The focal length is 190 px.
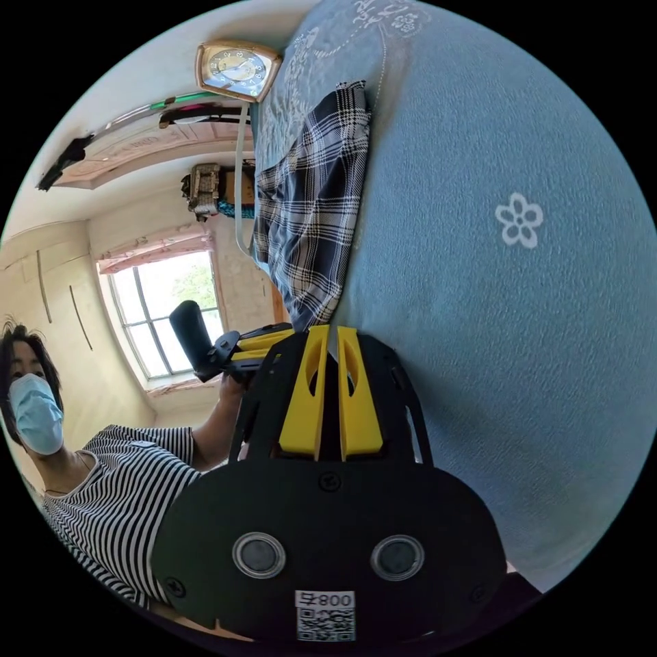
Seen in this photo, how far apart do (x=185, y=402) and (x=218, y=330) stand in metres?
2.162

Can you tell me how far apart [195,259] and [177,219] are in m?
0.846

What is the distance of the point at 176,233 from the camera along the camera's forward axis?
243.9cm

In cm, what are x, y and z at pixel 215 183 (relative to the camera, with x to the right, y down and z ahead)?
(-145.5, -196.7, 177.0)

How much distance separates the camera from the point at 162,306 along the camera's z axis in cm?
306.5

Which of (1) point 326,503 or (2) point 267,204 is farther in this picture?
(2) point 267,204

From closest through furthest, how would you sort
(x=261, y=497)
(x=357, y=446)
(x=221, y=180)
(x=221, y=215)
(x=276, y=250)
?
(x=261, y=497) < (x=357, y=446) < (x=276, y=250) < (x=221, y=180) < (x=221, y=215)

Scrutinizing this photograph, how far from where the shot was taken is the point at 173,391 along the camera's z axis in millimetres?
3646

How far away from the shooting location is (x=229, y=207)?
2.151 m

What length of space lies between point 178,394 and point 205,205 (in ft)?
13.764

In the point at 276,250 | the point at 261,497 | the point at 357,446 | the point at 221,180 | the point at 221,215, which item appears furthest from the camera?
the point at 221,215

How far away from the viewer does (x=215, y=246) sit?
9.637 ft

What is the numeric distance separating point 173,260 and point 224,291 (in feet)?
3.972

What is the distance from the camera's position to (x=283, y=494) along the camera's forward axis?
41mm

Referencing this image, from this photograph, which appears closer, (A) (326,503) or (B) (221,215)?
(A) (326,503)

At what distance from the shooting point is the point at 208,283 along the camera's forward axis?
3284 millimetres

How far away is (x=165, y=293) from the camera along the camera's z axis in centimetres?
297.6

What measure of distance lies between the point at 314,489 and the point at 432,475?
0.035 m

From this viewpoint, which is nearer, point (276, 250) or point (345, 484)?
point (345, 484)

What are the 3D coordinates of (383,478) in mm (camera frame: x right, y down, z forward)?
(16, 41, 45)

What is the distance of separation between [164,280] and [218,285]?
1.156 metres

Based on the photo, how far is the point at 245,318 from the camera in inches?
156.85

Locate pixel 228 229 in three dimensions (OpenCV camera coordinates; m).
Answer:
(-1.759, -1.878, 2.880)
